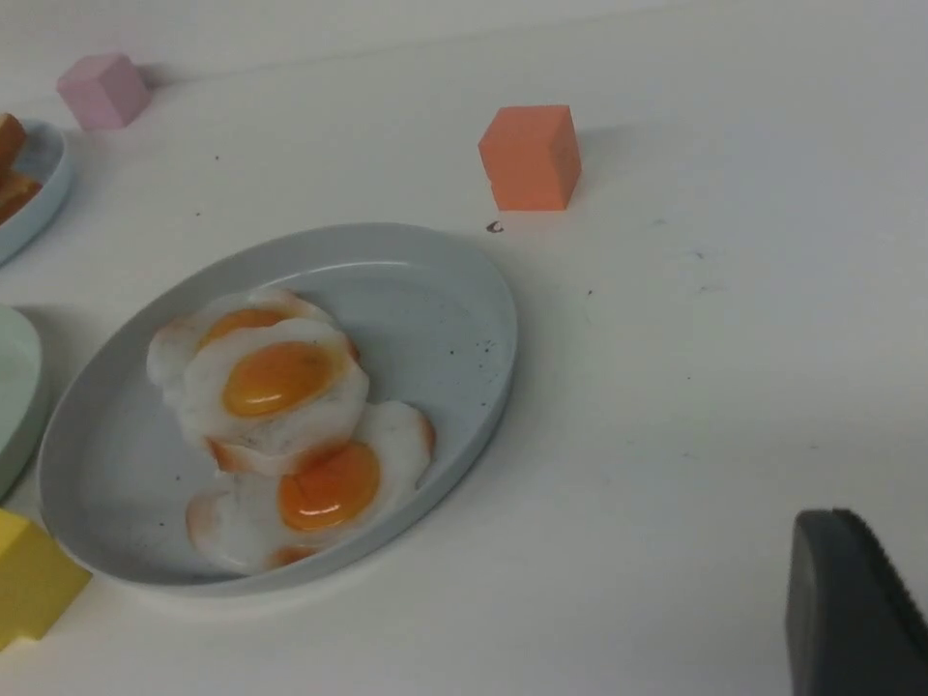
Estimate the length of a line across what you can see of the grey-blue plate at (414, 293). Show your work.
Actual span: about 18.2 cm
Opposite edges: (56, 537), (508, 290)
Span in the image = sqrt((508 - 56)^2 + (537 - 290)^2) = 515 px
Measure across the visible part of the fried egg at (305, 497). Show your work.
Actual span: about 8.9 cm
Opposite edges: (197, 550), (434, 436)
Span in the image = sqrt((434 - 197)^2 + (550 - 436)^2) = 263 px
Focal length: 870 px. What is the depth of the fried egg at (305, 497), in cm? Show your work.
Distance from the camera = focal length * actual span / span in the image = 870 * 8.9 / 263 = 29.4 cm
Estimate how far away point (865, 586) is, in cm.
8.9
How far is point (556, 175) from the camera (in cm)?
39.6
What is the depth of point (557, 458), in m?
0.305
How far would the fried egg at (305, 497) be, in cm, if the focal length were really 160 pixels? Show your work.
Distance from the camera = focal length * actual span / span in the image = 160 * 8.9 / 263 = 5.4 cm
